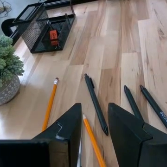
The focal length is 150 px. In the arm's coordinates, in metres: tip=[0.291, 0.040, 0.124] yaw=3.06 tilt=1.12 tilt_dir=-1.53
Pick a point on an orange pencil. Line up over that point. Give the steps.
Orange pencil: pixel (93, 141)
Spot straight below the gripper: (116, 166)
Offset right in the image ≈ -0.030 m
Offset up in the image ≈ 0.035 m
Image right, in the arm's axes = (cos(yaw), sin(yaw)) = (cos(3.06), sin(3.06)) = (-0.997, 0.082)
Image up, in the arm's axes = (-sin(yaw), cos(yaw)) = (-0.082, -0.997)
Move = offset right × image right + offset up × image up = -0.030 × (-0.997, 0.082) + 0.035 × (-0.082, -0.997) = (0.027, -0.037) m
Goal = tip + move = (0.291, 0.040) + (0.027, -0.037) = (0.318, 0.003) m
Length of the move = √(0.027² + (-0.037)²) = 0.046 m
Lined up before moving (within 0.02 m)? 0.046 ≥ 0.02, so no
